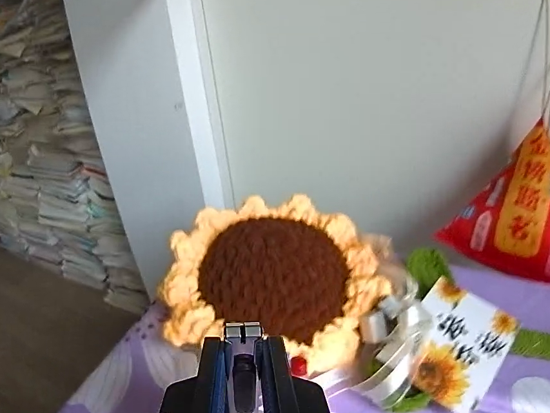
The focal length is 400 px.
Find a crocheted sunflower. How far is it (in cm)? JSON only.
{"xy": [294, 268], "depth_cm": 31.2}
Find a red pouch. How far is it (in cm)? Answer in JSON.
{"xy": [520, 228], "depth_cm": 38.1}
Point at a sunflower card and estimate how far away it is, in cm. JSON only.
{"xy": [472, 335], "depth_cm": 28.0}
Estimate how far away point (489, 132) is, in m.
0.459
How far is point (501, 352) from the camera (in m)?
0.263
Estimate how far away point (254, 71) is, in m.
0.573
